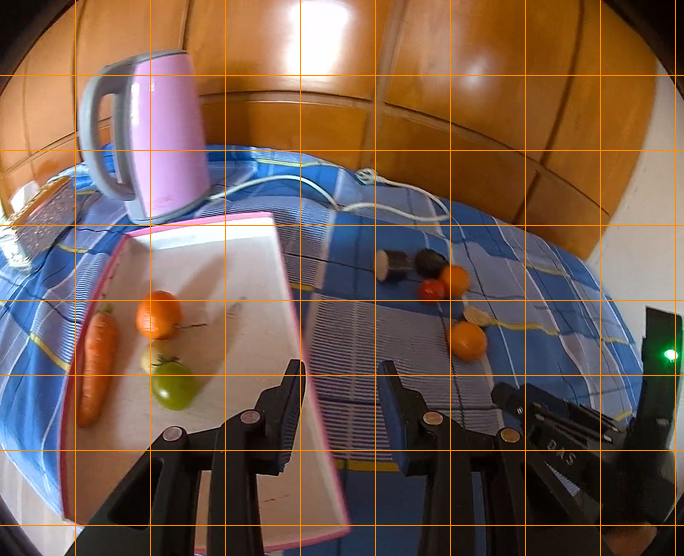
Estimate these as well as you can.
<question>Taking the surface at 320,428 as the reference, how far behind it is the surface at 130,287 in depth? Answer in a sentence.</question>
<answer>That's about 7.4 centimeters.</answer>
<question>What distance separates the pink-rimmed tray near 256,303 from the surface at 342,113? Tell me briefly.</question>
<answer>Just about 37.3 centimeters.</answer>
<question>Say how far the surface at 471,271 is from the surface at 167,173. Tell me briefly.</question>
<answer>About 42.0 centimeters.</answer>
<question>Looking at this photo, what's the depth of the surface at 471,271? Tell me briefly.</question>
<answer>32.5 centimeters from the camera.</answer>
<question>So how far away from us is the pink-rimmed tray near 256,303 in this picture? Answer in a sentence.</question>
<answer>It's roughly 21.9 centimeters from the lens.</answer>
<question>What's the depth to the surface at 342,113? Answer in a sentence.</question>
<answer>It's roughly 38.0 centimeters from the lens.</answer>
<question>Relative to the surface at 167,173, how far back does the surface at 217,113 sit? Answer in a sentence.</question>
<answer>The surface at 217,113 sits 11.4 centimeters further back.</answer>
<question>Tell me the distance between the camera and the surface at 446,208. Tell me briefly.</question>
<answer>About 43.0 centimeters.</answer>
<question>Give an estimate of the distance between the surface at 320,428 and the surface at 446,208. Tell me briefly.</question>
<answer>Just about 43.3 centimeters.</answer>
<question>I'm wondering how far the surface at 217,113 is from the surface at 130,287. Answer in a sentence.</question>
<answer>That's roughly 37.2 centimeters.</answer>
